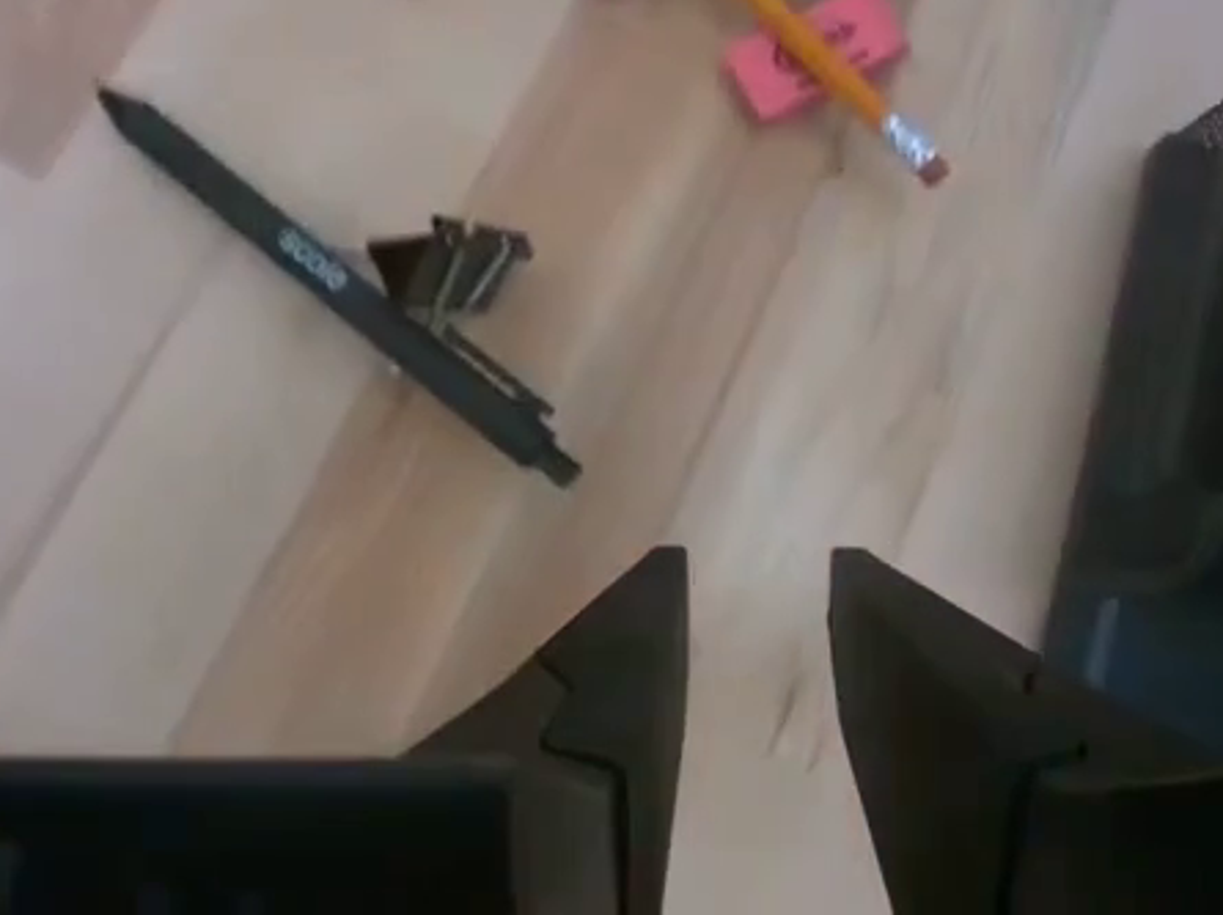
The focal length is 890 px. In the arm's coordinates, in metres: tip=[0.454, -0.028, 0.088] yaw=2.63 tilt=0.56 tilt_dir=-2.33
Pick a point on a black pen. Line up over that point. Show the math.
Black pen: pixel (509, 421)
Going straight down, the gripper lands at: (654, 581)
Error right in the image: about -0.034 m
Error up in the image: about 0.032 m
Image right, in the arm's axes = (cos(yaw), sin(yaw)) = (cos(2.63), sin(2.63)) = (-0.872, 0.490)
Image up, in the arm's axes = (-sin(yaw), cos(yaw)) = (-0.490, -0.872)
Move = error right * image right + error up * image up = -0.034 * (-0.872, 0.490) + 0.032 * (-0.490, -0.872) = (0.014, -0.045) m
Goal = tip + move = (0.454, -0.028) + (0.014, -0.045) = (0.468, -0.073) m
Distance to move = sqrt(0.014^2 + (-0.045)^2) = 0.047 m
Already lined up (within 0.02 m)? 0.047 >= 0.02, so no
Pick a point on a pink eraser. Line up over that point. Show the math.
Pink eraser: pixel (850, 17)
Going straight down, the gripper lands at: (654, 581)
Error right in the image: about 0.049 m
Error up in the image: about 0.143 m
Image right, in the arm's axes = (cos(yaw), sin(yaw)) = (cos(2.63), sin(2.63)) = (-0.872, 0.490)
Image up, in the arm's axes = (-sin(yaw), cos(yaw)) = (-0.490, -0.872)
Move = error right * image right + error up * image up = 0.049 * (-0.872, 0.490) + 0.143 * (-0.490, -0.872) = (-0.113, -0.101) m
Goal = tip + move = (0.454, -0.028) + (-0.113, -0.101) = (0.341, -0.129) m
Distance to move = sqrt((-0.113)^2 + (-0.101)^2) = 0.152 m
Already lined up (within 0.02 m)? 0.152 >= 0.02, so no
